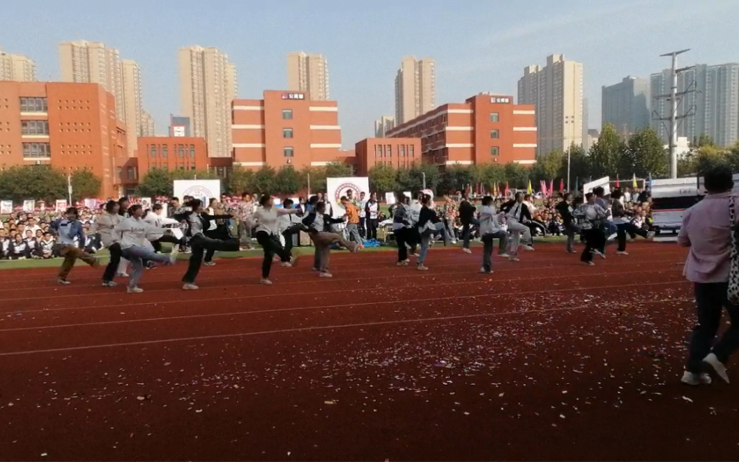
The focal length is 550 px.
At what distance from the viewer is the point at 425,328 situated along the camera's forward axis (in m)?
7.08

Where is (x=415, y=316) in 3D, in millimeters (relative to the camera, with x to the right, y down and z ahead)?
(654, 1210, 7766)

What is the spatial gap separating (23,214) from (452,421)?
26.2 metres

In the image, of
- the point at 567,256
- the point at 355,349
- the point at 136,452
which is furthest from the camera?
the point at 567,256

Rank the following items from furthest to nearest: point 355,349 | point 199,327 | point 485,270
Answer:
point 485,270, point 199,327, point 355,349

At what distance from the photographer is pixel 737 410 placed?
14.0 ft

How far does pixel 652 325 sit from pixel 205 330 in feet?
18.8

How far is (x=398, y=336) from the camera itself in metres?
6.68

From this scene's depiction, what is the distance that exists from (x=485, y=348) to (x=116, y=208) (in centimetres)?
850

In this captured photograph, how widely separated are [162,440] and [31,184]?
74.4 m

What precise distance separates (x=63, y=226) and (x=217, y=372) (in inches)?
349

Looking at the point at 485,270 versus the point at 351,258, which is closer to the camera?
the point at 485,270

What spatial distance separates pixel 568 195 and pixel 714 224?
551 inches

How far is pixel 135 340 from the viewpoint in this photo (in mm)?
6824

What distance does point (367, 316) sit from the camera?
7.89 meters

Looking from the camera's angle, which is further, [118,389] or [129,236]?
[129,236]

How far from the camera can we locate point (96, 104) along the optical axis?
76438mm

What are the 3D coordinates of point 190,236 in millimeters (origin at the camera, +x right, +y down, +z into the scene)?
(-3349, 104, 10305)

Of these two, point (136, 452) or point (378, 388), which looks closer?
point (136, 452)

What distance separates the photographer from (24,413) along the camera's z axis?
455cm

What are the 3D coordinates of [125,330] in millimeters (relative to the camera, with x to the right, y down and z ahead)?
(-3254, 1328, 7328)

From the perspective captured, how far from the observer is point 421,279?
11.1 meters

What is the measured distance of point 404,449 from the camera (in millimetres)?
3793
